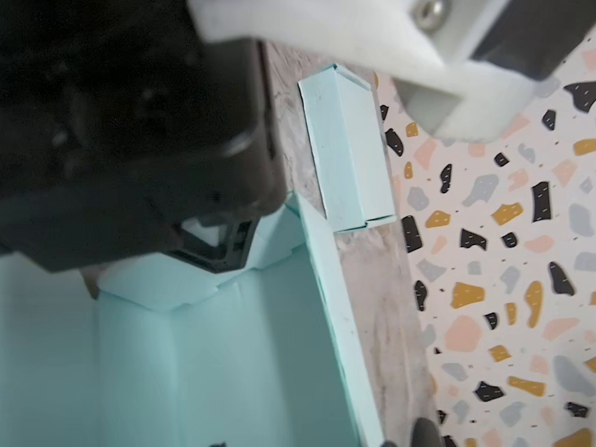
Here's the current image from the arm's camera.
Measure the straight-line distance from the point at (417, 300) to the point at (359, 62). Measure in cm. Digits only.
61.0
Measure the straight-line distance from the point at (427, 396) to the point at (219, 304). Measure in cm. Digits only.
50.3
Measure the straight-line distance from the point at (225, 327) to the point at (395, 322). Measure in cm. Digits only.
37.1
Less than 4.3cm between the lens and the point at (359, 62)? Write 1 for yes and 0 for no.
0
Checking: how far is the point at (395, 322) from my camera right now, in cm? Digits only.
49.9
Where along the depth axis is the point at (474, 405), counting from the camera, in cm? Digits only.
59.1
